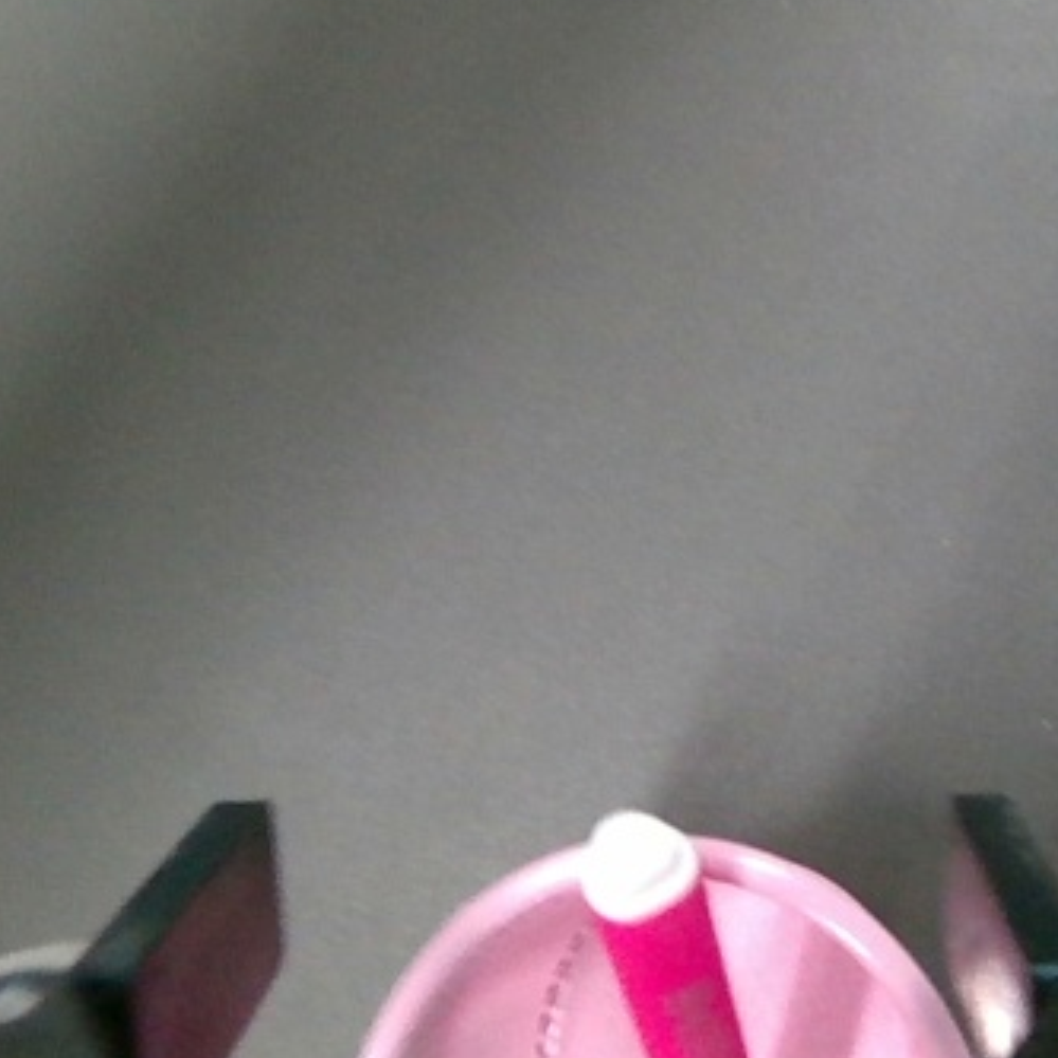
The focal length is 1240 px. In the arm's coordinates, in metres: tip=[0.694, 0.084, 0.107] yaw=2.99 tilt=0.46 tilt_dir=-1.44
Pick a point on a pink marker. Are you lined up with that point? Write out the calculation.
Pink marker: pixel (643, 884)
Going straight down, the gripper lands at: (615, 886)
Gap right in the picture ≈ 0.006 m
Gap up in the picture ≈ 0.000 m
Picture right, in the arm's axes = (cos(yaw), sin(yaw)) = (cos(2.99), sin(2.99)) = (-0.989, 0.151)
Picture up, in the arm's axes = (-sin(yaw), cos(yaw)) = (-0.151, -0.989)
Move = gap right × picture right + gap up × picture up = 0.006 × (-0.989, 0.151) + 0.000 × (-0.151, -0.989) = (-0.006, 0.001) m
Goal = tip + move = (0.694, 0.084) + (-0.006, 0.001) = (0.688, 0.085) m
Distance to move = √((-0.006)² + 0.001²) = 0.006 m
Lined up (within 0.02 m)? 0.006 < 0.02, so yes
